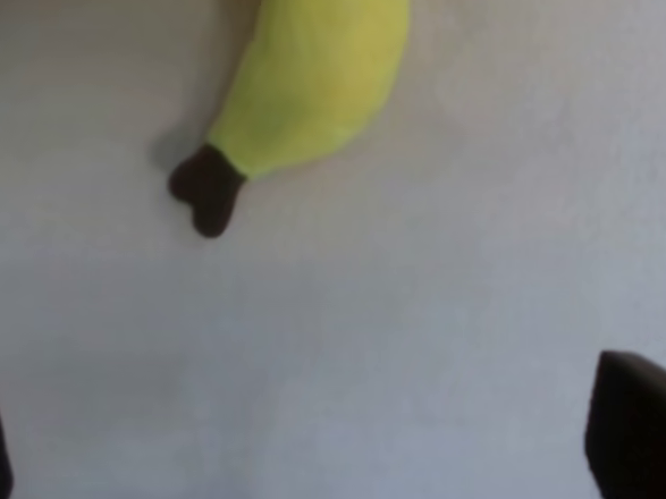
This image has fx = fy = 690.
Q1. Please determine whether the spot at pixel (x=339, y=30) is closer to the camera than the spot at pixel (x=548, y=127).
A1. yes

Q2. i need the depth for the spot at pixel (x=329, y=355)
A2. 29.0 centimetres

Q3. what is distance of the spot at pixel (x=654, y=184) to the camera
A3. 28.1 centimetres

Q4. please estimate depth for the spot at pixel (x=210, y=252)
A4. 27.2 centimetres

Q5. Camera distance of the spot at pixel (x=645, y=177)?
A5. 28.0 centimetres

